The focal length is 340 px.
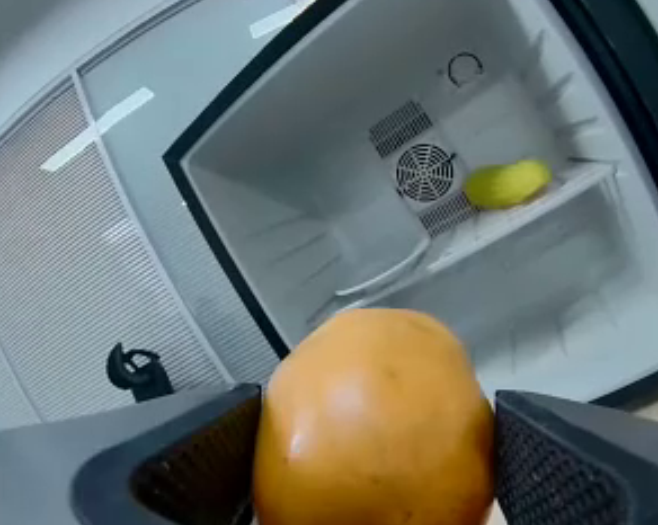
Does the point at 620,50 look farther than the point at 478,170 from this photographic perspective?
No

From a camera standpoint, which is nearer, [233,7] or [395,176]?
[395,176]

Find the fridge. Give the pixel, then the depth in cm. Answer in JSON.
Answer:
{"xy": [330, 248], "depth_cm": 50.7}

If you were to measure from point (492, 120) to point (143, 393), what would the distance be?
54.15 inches

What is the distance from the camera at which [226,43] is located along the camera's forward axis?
1.33 m

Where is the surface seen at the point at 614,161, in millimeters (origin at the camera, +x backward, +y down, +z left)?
(-212, -79, -230)

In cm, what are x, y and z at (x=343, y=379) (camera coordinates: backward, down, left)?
(-7.6, 2.6, -0.3)

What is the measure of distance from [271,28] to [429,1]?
4.524 ft

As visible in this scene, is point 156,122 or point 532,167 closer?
point 532,167

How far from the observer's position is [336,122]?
45.8 centimetres

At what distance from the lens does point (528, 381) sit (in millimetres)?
320

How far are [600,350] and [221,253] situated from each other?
0.41 meters

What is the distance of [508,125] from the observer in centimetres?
37.3

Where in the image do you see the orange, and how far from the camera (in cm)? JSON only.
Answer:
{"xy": [372, 456], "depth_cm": 6.6}

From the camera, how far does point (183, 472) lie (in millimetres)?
59

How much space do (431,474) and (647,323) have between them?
1.135 ft

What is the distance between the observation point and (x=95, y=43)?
4.377 ft

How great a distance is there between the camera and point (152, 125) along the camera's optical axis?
1357 millimetres

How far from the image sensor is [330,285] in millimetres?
464
